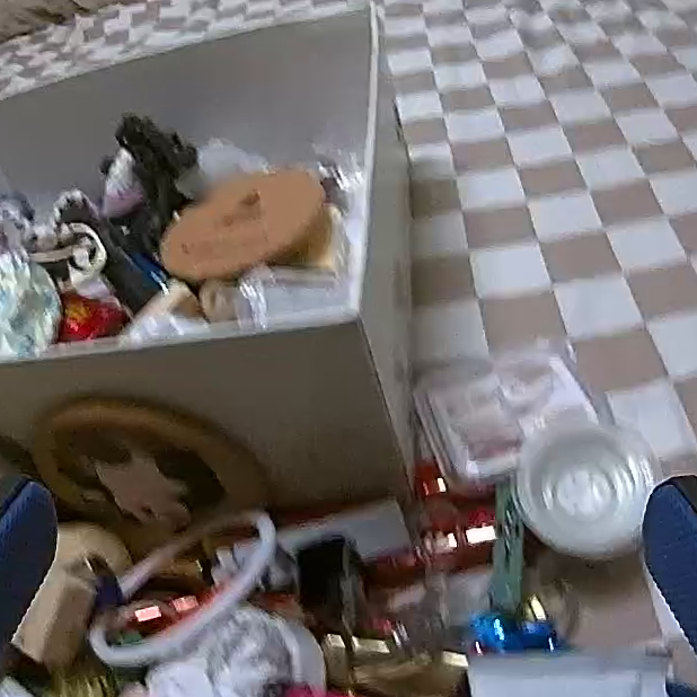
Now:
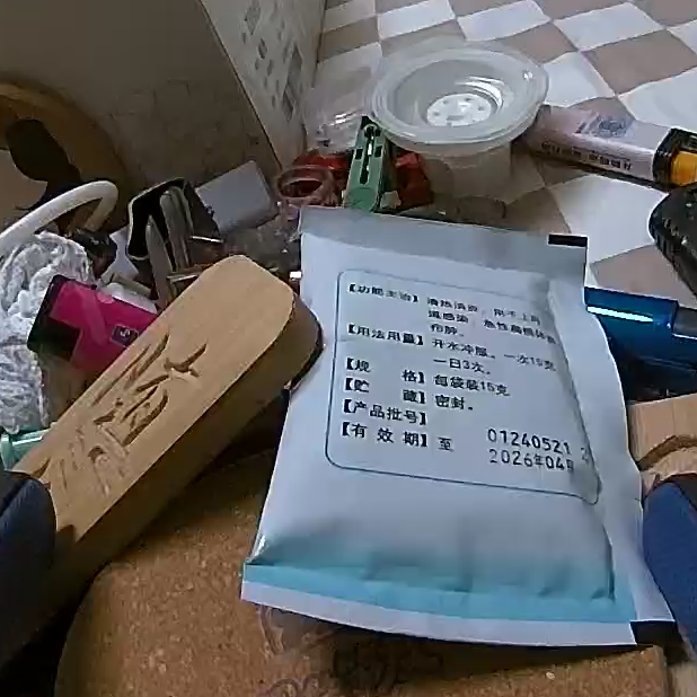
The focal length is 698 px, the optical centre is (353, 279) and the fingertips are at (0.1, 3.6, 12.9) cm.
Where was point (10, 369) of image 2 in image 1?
out of view
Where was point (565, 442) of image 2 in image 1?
out of view
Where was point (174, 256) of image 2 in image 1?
[347, 623]
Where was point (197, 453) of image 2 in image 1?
out of view
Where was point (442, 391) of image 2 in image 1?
out of view
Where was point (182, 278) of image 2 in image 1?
[362, 653]
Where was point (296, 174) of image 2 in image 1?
[431, 515]
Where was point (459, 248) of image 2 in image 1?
[582, 670]
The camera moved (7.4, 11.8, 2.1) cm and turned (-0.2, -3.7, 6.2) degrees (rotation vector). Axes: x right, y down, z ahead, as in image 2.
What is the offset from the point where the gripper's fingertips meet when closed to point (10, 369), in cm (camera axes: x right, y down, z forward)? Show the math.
Match in image 1: out of view, so can't triangulate
Depth by eye ~ 15.2 cm
Right of the camera ~ -8.2 cm
Down from the camera ~ 2.2 cm
Offset = (right, down, depth) - fingertips = (-8.2, 2.2, 15.2) - (0.1, 3.6, 12.9) = (-8.3, -1.4, 2.3) cm
Would the fingertips close on that exact spot? no
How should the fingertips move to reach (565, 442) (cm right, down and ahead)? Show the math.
Match in image 1: out of view, so can't triangulate
Depth by eye ~ 11.3 cm
Right of the camera ~ 3.6 cm
Down from the camera ~ 2.8 cm
Offset = (right, down, depth) - fingertips = (3.6, 2.8, 11.3) - (0.1, 3.6, 12.9) = (3.5, -0.8, -1.6) cm
Would the fingertips close on that exact spot? maybe
